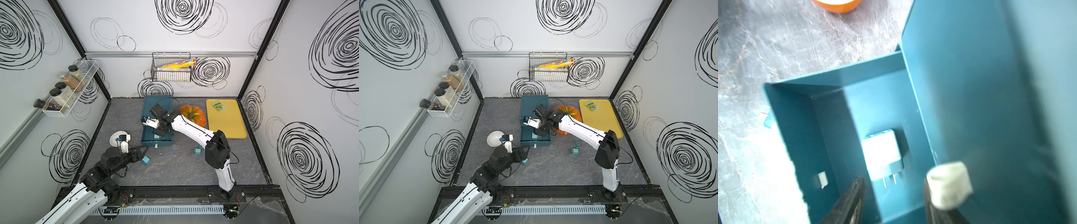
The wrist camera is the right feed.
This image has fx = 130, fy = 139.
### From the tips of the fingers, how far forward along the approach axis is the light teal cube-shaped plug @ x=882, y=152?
1.8 inches.

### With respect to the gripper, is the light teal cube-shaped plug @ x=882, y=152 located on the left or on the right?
Left.

